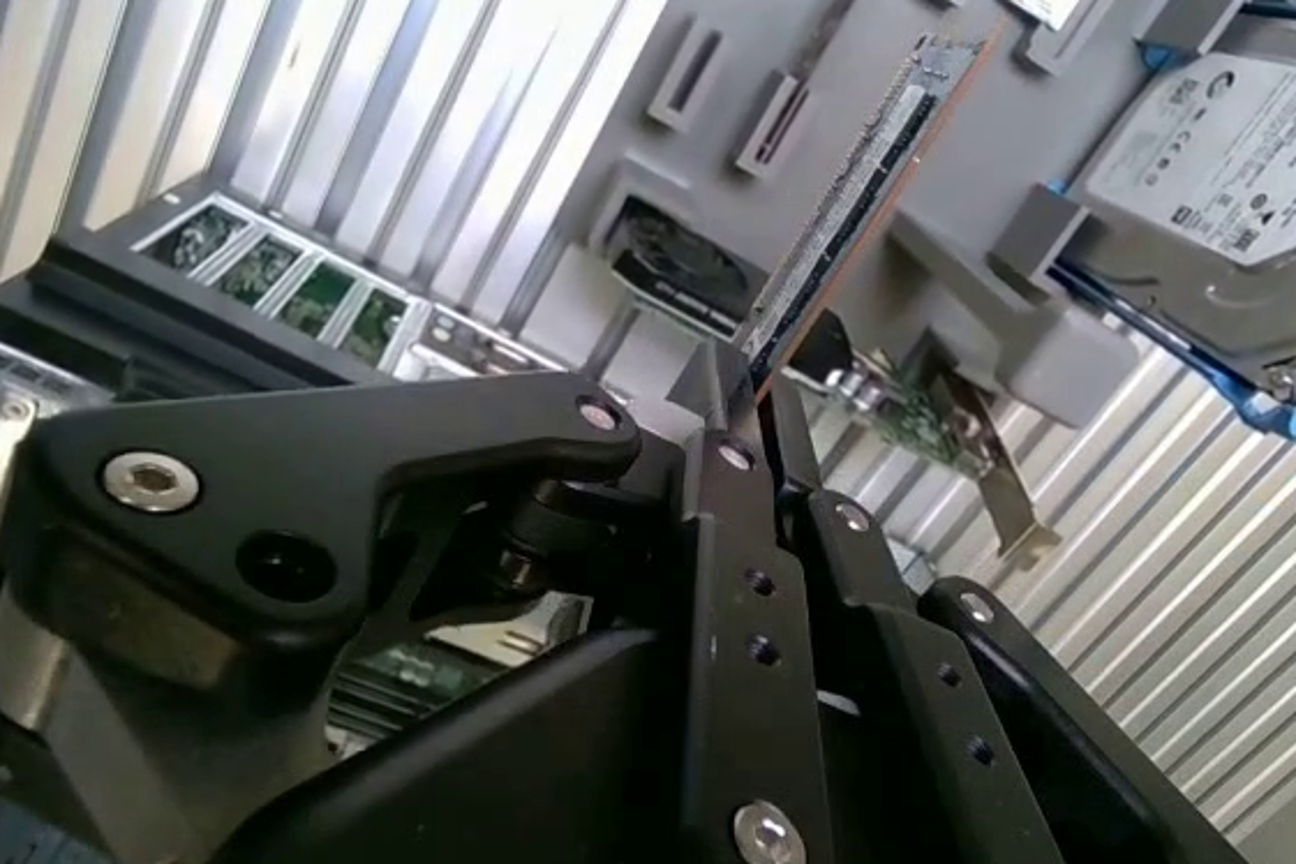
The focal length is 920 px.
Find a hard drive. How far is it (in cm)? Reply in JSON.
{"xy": [1253, 146], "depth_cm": 28.4}
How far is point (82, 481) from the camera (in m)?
0.064
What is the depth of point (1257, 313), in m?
0.260
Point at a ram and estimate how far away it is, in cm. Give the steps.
Pixel: (860, 195)
Opposite edges: (749, 366), (953, 41)
Size in the image = sqrt((953 - 749)^2 + (366 - 41)^2) = 384 px
Physical size: about 5.8 cm
Distance from the camera = focal length * physical size / size in the image = 920 * 5.8 / 384 = 13.9 cm
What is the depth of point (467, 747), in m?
0.067
